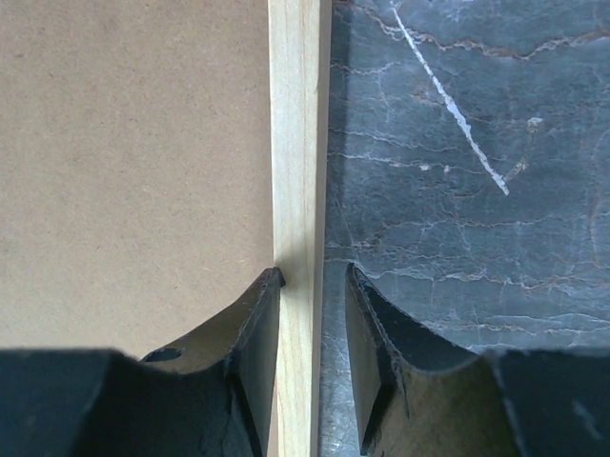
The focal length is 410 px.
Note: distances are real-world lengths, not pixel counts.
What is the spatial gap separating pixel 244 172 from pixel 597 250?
12.2 cm

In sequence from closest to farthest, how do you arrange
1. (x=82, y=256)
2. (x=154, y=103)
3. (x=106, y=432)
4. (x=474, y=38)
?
1. (x=106, y=432)
2. (x=474, y=38)
3. (x=154, y=103)
4. (x=82, y=256)

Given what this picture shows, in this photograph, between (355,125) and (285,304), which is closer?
(355,125)

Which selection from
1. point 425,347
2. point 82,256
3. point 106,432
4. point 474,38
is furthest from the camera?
point 82,256

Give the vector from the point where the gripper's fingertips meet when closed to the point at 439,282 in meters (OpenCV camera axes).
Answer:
(0.047, 0.003, 0.002)

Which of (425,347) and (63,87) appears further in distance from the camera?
(63,87)

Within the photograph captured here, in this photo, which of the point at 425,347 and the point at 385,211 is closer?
the point at 425,347

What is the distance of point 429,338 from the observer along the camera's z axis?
0.08 m

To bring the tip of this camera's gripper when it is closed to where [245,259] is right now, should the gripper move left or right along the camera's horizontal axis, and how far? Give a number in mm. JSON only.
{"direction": "left", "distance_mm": 27}

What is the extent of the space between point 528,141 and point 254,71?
0.09 m

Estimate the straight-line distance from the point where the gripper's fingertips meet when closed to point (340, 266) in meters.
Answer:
0.01

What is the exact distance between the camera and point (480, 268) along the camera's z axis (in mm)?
145

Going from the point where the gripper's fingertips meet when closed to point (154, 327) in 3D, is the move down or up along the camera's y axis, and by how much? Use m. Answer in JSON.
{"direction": "down", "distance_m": 0.030}

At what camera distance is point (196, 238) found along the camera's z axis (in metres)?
0.17

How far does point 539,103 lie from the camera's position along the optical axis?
0.393 feet

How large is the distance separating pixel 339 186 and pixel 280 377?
0.296 feet

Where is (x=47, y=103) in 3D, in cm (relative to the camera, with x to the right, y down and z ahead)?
(-9.9, -4.8, 16.0)

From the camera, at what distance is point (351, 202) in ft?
0.49

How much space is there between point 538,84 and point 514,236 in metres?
0.05

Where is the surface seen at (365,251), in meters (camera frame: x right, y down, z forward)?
(0.023, 0.009, 0.154)

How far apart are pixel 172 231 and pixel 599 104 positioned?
15.3 centimetres

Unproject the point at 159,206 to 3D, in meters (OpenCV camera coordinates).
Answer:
(-0.058, -0.009, 0.165)

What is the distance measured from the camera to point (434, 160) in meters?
0.14

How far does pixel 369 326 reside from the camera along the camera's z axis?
9.1cm

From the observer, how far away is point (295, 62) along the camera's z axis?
0.421 feet

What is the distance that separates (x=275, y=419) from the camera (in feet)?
0.63

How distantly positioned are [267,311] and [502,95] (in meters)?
0.09
